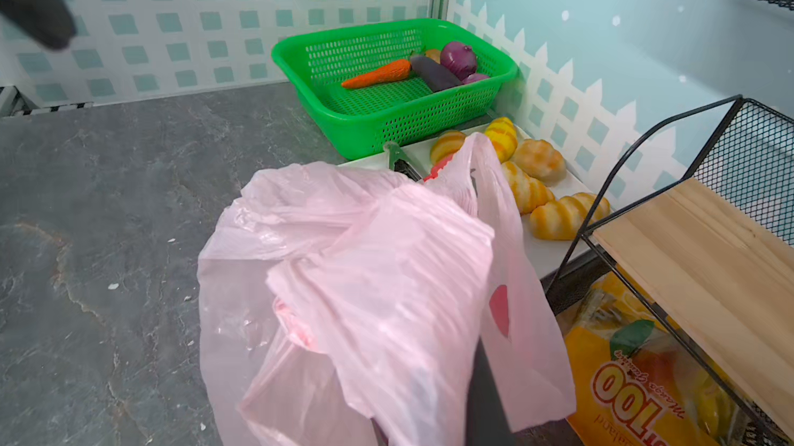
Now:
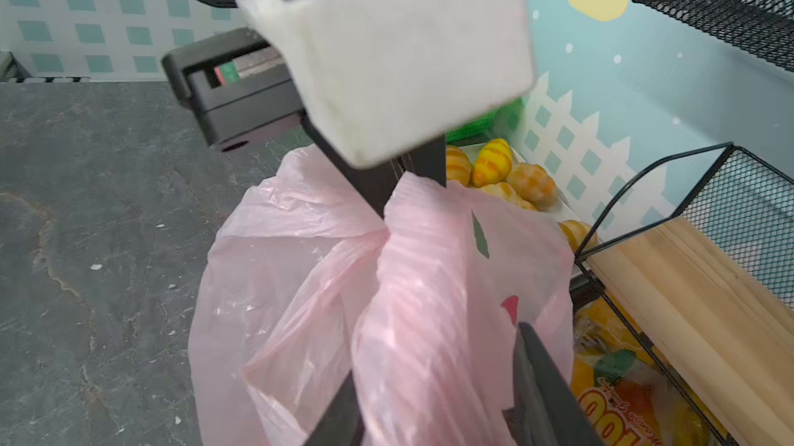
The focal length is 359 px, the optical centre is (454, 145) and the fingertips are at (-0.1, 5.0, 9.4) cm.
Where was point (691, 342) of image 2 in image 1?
[707, 308]
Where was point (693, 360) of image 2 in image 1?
[709, 326]
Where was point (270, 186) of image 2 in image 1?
[240, 206]
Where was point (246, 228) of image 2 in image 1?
[219, 251]
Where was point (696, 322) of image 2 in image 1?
[711, 287]
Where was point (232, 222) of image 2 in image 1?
[209, 245]
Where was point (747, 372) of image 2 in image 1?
[768, 333]
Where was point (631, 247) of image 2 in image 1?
[639, 215]
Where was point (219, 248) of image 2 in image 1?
[204, 270]
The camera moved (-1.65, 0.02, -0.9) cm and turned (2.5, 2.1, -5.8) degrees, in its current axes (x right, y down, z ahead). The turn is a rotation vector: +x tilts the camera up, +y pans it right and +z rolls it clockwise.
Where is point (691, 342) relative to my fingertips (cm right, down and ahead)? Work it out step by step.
In image 1: (707, 308)
Lens distortion: small
Without the rotation = (707, 308) rotated by (-2.5, -2.1, 5.8) degrees = (675, 347)
Shift in x = 675 - 691 = -16 px
Pixels from centre = 675 - 454 = 221 px
Depth = (focal length * move right - pixels from centre * move ahead) / shift = (359 * (-1.65) - 221 * (-0.9)) / (-16) = (-592.35 - (-198.9)) / (-16) = -393.45 / (-16) = 24.6 cm
Right of the camera ≈ 16.3 cm
Down from the camera ≈ 12.7 cm
Offset = (right, down, depth) - fingertips = (16.3, 12.7, 24.6) - (-0.1, 5.0, 9.4) = (16.4, 7.7, 15.2) cm
Would the fingertips close on that exact spot? no
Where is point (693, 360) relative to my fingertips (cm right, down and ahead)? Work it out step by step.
In image 1: (709, 326)
Lens distortion: small, but non-square pixels can throw off triangulation
Depth by eye ≈ 23.8 cm
Right of the camera ≈ 15.9 cm
Down from the camera ≈ 13.4 cm
Offset = (right, down, depth) - fingertips = (15.9, 13.4, 23.8) - (-0.1, 5.0, 9.4) = (16.0, 8.4, 14.4) cm
Would the fingertips close on that exact spot? no
